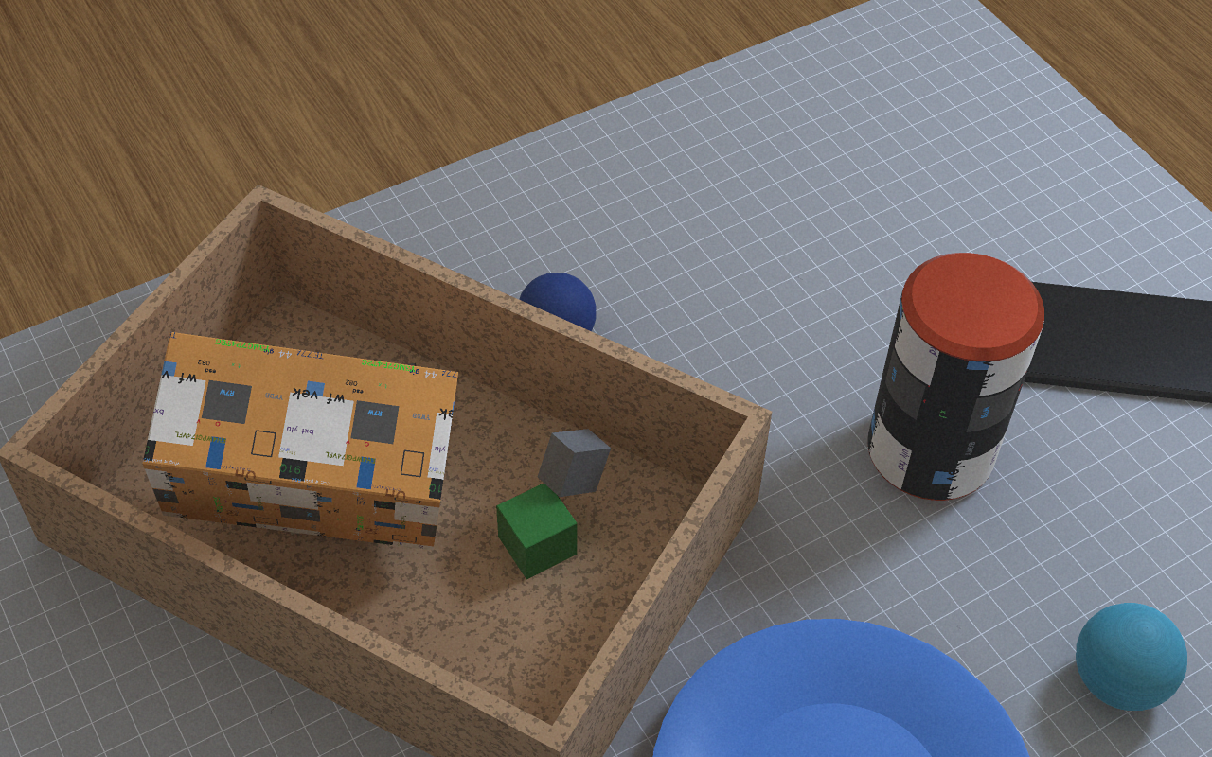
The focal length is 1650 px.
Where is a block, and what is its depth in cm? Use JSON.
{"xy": [574, 462], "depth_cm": 78.9}
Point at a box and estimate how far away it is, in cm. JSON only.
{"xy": [300, 441], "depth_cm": 71.9}
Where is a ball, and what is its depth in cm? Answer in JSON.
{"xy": [1131, 657], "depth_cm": 73.6}
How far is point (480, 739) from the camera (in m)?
0.71
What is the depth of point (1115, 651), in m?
0.74
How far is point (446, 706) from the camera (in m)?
0.70
